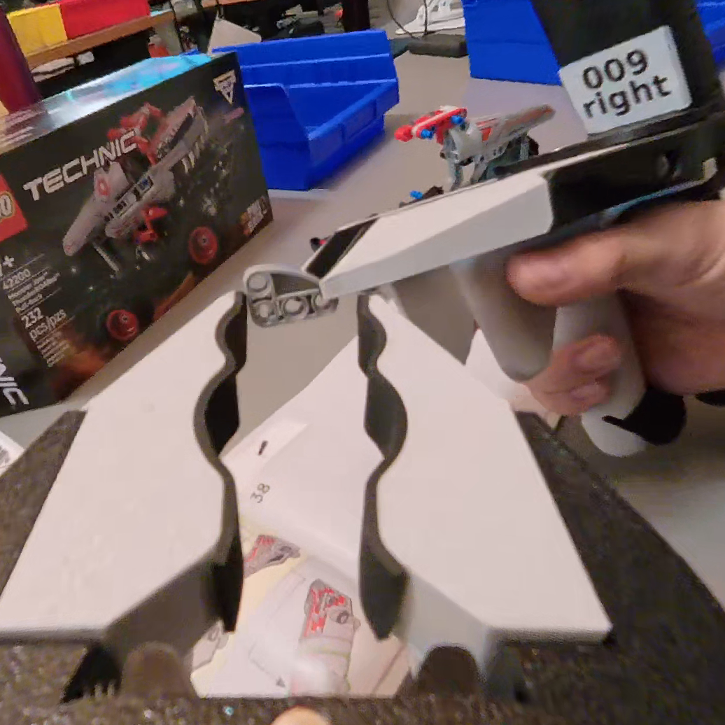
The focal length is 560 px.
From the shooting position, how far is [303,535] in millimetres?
238

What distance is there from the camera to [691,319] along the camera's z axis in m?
0.210

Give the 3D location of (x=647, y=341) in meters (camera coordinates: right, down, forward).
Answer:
(0.103, -0.008, 0.222)

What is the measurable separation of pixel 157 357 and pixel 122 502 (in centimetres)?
3.7

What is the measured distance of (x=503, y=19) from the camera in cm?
74.4

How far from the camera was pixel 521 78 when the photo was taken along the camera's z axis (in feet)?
2.531

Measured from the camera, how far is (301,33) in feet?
10.571

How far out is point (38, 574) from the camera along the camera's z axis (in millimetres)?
65

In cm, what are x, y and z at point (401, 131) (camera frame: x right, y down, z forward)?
(2.2, -15.2, 37.5)

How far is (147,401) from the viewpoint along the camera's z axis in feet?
0.308

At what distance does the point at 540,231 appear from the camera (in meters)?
0.154

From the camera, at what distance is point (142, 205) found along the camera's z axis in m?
0.364

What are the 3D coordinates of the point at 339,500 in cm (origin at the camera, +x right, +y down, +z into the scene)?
(-1.2, 6.1, 25.2)

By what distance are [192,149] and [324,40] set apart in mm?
349
